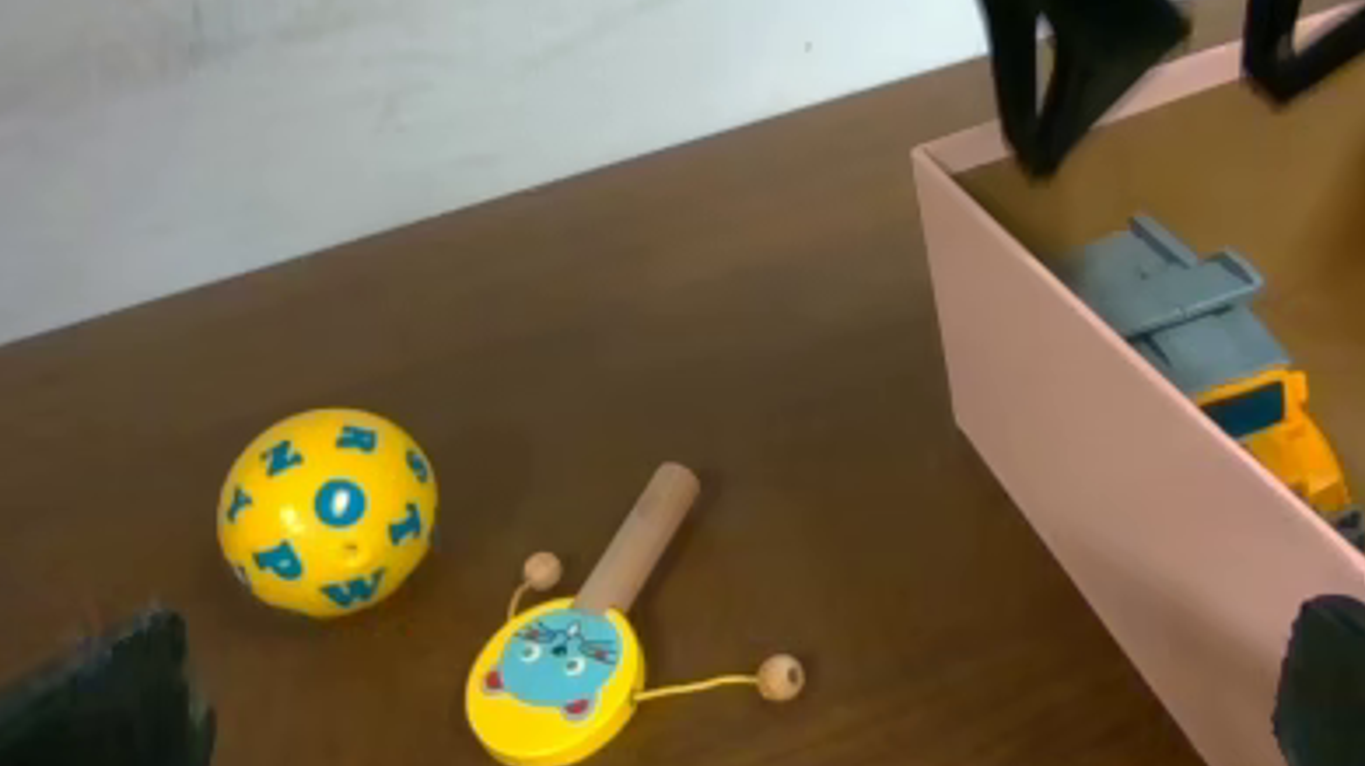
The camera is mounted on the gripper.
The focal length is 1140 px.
Could you tell me whether the one-eyed yellow ball at (334, 484) would fit into a gap 4 centimeters wide?
1: No 2: Yes
1
In this picture, how far from the camera is the wooden handle?
1: 53.0 centimeters 2: 34.6 centimeters
2
